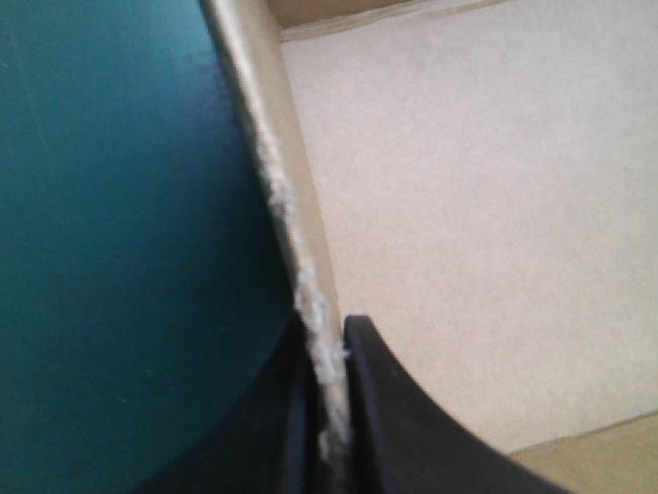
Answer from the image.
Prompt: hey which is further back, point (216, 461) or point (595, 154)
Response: point (595, 154)

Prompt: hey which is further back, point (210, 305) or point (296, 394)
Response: point (210, 305)

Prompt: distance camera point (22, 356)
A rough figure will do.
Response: 17 centimetres

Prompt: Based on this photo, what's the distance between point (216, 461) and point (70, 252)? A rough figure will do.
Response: 12 centimetres

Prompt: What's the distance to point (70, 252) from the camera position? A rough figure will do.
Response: 16 centimetres

